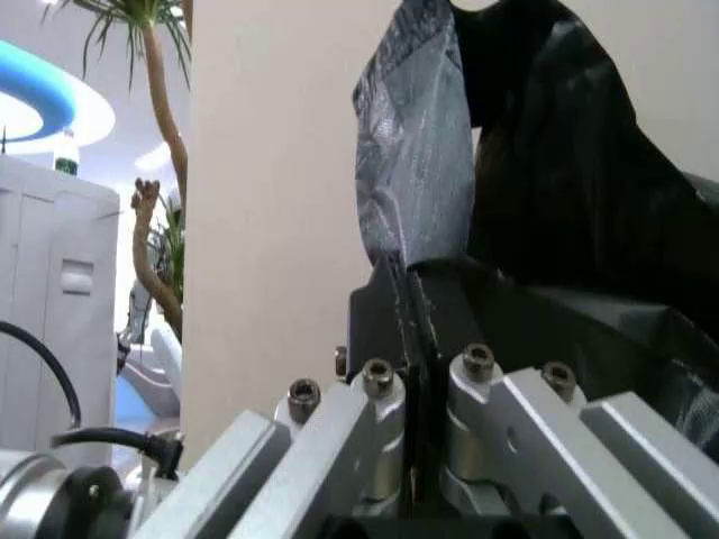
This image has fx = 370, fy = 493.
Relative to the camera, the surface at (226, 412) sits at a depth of 21.2 in.
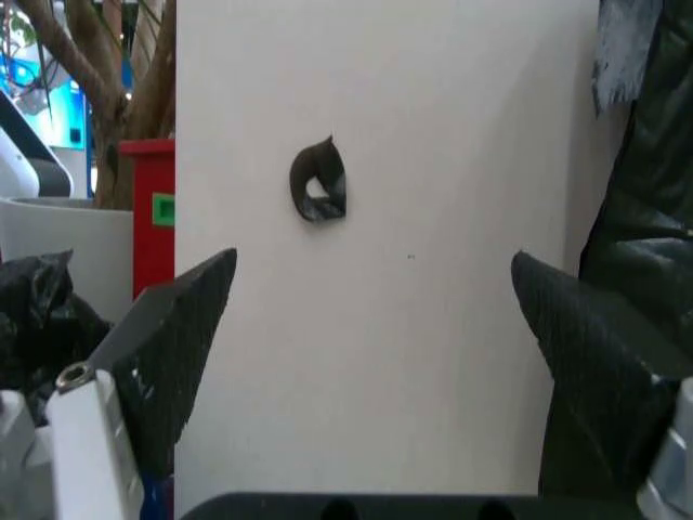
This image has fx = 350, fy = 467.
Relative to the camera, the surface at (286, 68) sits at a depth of 14.9 in.
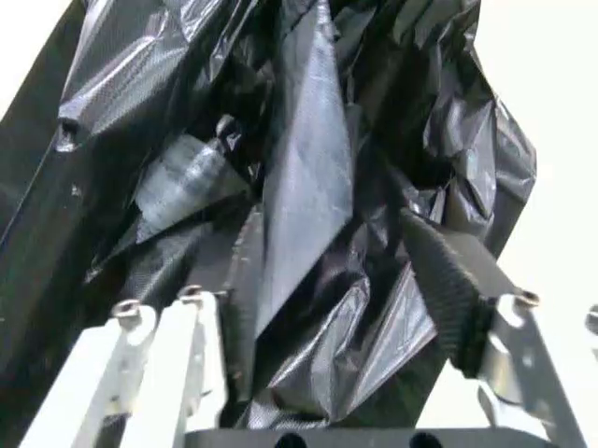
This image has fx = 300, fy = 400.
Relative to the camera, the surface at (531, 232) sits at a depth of 10.5 in.
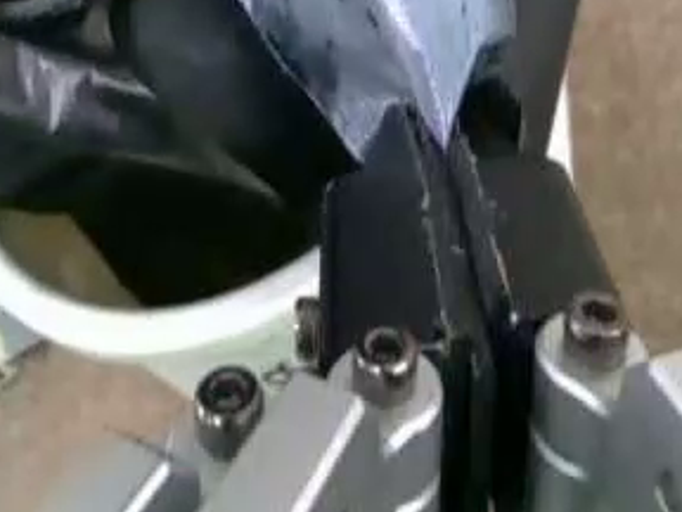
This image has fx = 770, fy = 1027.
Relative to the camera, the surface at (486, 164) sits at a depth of 4.6 in.
